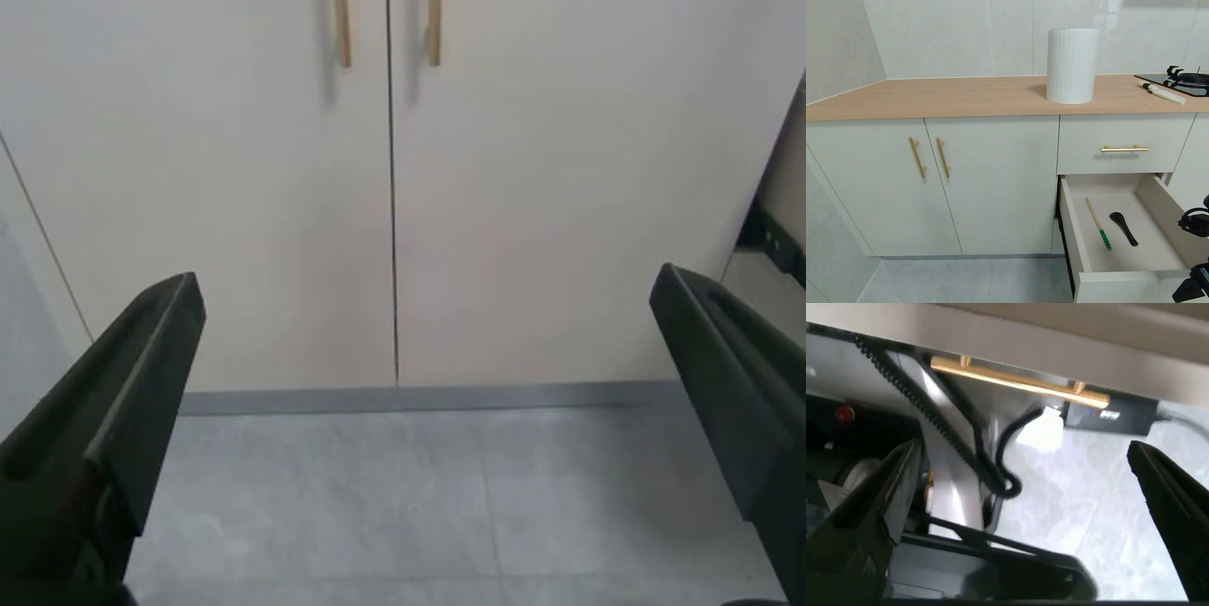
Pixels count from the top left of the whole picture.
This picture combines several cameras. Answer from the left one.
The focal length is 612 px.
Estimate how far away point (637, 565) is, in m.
0.773
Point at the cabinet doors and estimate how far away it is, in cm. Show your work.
Position in the image: (574, 160)
Opposite edges: (395, 178), (758, 178)
Size in pixels = 758 - 395 = 363 px
Actual size ~ 39.1 cm
Distance = focal length * actual size / size in pixels = 612 * 39.1 / 363 = 65.9 cm
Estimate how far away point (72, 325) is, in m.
0.761
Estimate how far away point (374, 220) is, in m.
0.678
